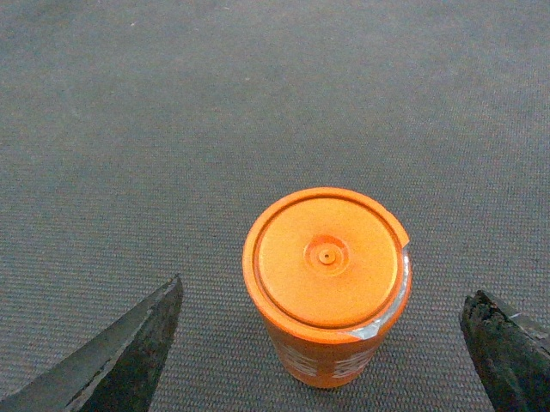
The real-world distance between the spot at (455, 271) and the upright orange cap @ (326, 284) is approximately 11.6 cm.
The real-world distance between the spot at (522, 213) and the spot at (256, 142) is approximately 16.7 cm.
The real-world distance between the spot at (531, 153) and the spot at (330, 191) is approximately 19.0 cm.
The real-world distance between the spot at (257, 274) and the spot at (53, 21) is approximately 48.4 cm.
